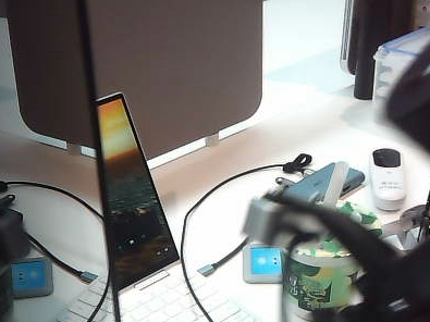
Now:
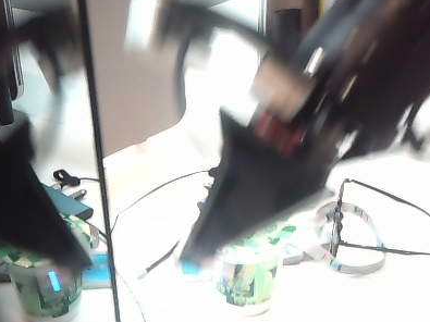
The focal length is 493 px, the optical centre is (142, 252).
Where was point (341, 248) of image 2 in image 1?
hidden
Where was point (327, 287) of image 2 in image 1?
hidden
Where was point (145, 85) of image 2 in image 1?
[221, 75]
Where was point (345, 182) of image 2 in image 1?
out of view
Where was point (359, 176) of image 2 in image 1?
out of view
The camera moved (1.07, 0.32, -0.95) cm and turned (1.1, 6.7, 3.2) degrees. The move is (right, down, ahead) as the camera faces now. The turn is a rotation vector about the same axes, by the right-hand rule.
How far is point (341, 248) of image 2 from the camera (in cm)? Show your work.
In image 1: hidden, so can't triangulate
Depth by eye ~ 56.2 cm
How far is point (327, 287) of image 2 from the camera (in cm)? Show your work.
In image 1: hidden, so can't triangulate
Depth by eye ~ 51.7 cm
